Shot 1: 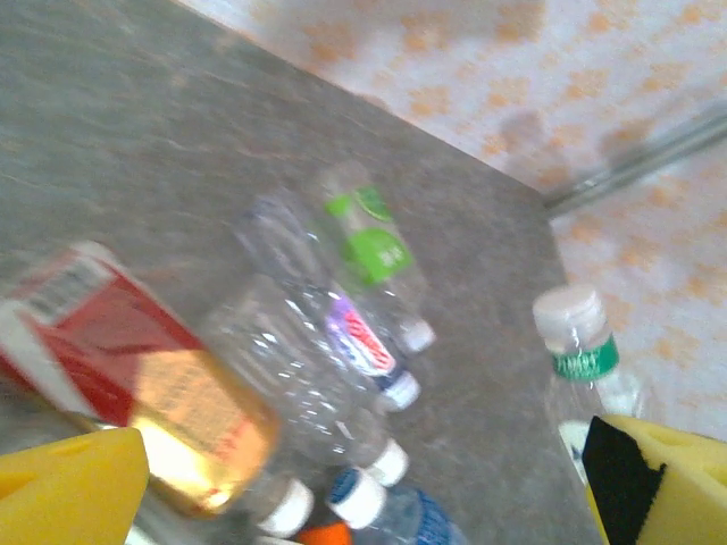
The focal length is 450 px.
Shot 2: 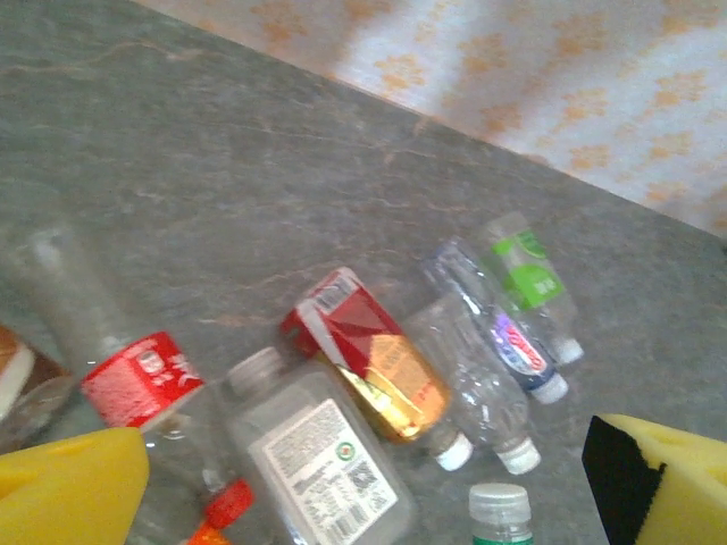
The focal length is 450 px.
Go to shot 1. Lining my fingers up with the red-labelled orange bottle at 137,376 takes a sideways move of 10.0cm left.
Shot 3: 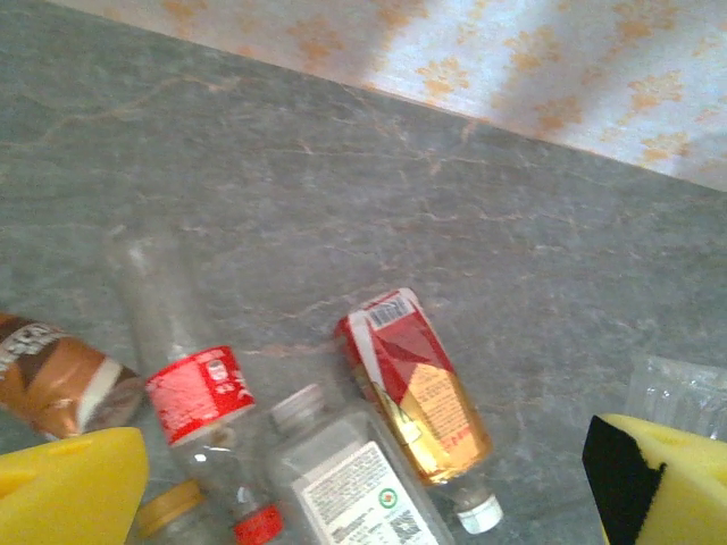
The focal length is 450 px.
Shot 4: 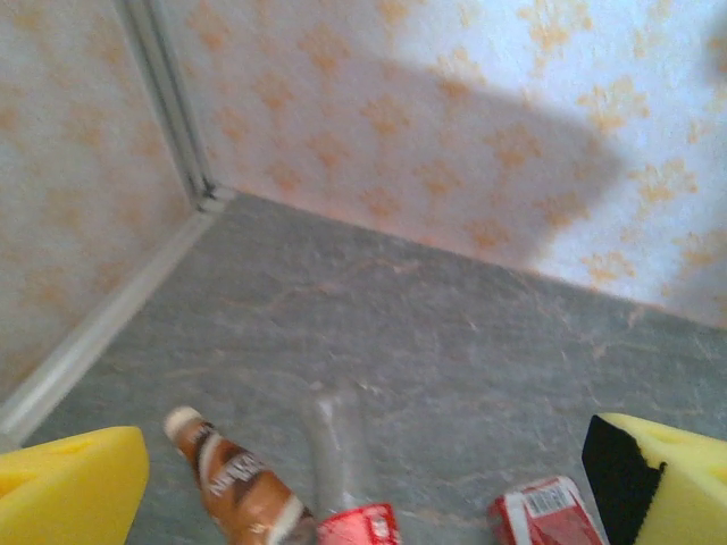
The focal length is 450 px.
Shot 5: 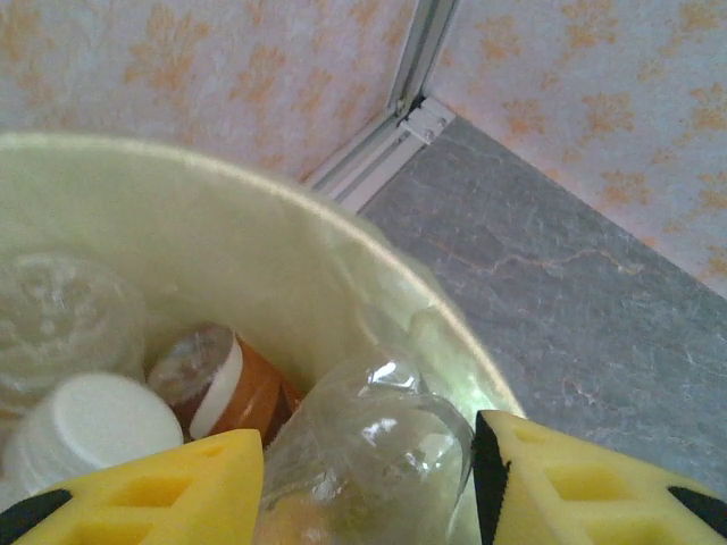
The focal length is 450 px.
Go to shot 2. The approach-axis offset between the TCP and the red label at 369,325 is 22.0cm.
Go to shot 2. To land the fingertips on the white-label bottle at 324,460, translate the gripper 2.6cm left, 17.5cm down and 14.8cm forward.
